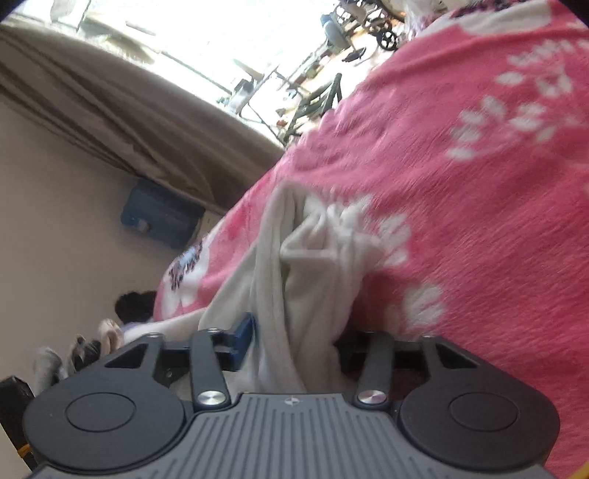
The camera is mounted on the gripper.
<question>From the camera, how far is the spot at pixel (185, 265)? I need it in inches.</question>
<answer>17.3in from the camera.</answer>
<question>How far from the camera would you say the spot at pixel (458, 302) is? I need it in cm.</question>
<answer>That's 10.0cm.</answer>
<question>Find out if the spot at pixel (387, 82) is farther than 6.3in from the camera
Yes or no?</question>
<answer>yes</answer>
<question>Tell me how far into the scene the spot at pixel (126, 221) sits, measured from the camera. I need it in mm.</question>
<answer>Approximately 1184mm.</answer>
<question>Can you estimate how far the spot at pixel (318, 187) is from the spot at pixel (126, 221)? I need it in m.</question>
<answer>Straight line: 1.292m.</answer>
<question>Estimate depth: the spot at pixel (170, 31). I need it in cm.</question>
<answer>It's roughly 160.9cm from the lens.</answer>
